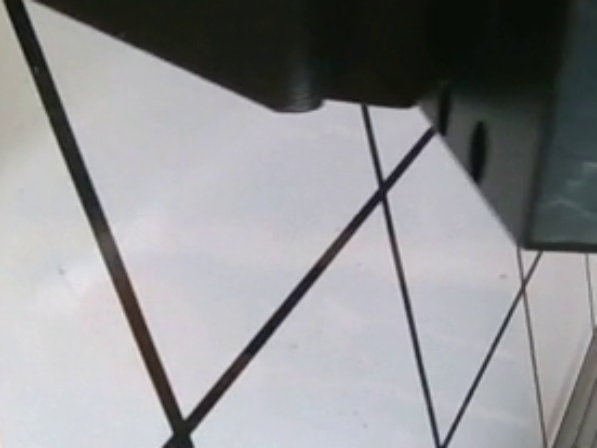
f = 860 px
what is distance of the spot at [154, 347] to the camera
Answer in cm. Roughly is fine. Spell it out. Sixteen centimetres
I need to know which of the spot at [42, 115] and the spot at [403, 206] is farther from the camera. The spot at [403, 206]
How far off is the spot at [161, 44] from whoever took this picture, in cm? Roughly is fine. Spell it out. Nine centimetres
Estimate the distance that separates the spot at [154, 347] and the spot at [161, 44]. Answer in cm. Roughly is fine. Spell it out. Nine centimetres
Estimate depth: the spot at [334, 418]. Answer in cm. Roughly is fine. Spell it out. Twenty-two centimetres
